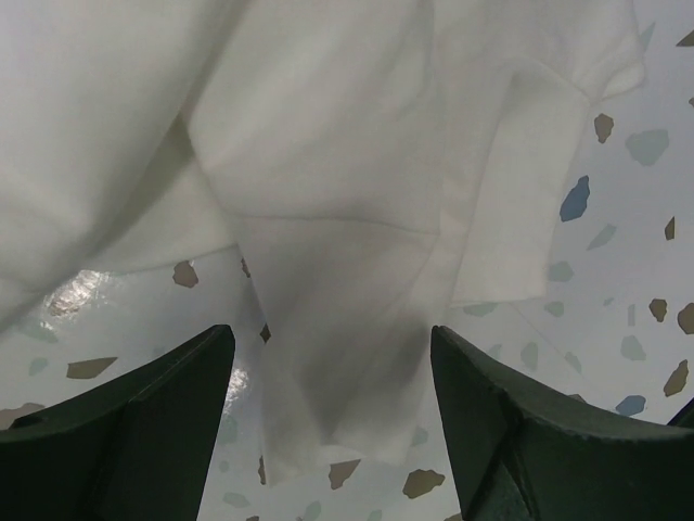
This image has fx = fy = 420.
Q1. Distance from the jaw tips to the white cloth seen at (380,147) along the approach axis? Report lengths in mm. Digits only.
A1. 31

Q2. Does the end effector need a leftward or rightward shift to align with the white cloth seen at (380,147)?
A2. right

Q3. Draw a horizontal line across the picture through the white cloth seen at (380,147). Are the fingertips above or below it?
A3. below

